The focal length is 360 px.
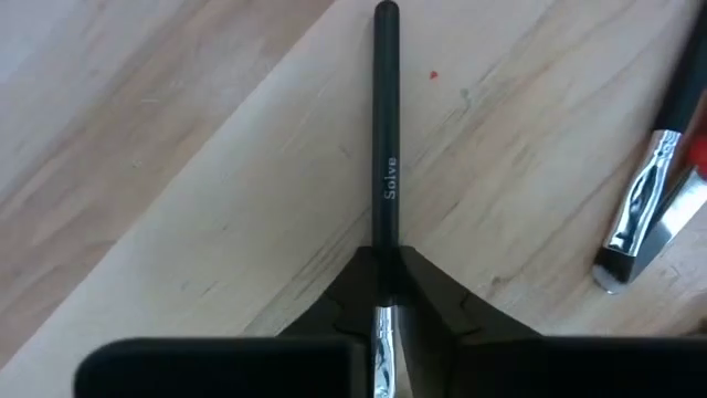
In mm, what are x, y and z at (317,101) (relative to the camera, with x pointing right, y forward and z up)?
(-8, 79, 22)

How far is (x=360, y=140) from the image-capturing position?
3.22 inches

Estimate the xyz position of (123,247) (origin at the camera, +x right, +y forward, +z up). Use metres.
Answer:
(-0.054, 0.082, -0.010)

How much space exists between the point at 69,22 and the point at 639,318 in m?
0.16

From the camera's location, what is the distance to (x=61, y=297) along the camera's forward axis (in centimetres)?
8.4

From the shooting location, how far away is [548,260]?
0.10 metres

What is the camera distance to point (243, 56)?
0.246 ft

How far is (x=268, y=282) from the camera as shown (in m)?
0.09

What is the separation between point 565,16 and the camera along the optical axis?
8.0cm

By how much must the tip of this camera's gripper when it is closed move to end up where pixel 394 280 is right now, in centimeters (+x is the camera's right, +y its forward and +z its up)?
(0.0, -1.9, -0.1)

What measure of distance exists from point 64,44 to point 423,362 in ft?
0.31

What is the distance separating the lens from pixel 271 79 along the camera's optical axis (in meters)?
0.08

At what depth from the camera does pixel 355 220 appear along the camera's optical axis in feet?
0.28

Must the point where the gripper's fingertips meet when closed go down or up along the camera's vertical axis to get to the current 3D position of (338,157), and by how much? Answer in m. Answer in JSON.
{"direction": "up", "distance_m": 0.029}

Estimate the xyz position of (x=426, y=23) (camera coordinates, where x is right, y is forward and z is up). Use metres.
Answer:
(0.015, 0.077, 0.039)

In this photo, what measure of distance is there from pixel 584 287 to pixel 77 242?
0.425 feet

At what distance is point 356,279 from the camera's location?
0.08 m

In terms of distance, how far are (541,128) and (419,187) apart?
0.107 feet

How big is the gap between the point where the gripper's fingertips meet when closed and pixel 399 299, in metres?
0.02

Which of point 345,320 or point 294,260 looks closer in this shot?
point 345,320

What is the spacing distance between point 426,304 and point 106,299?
0.247ft

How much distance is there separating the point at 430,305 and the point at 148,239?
0.07 metres

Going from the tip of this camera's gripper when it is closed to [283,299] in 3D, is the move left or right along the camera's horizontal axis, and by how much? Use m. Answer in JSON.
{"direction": "left", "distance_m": 0.028}
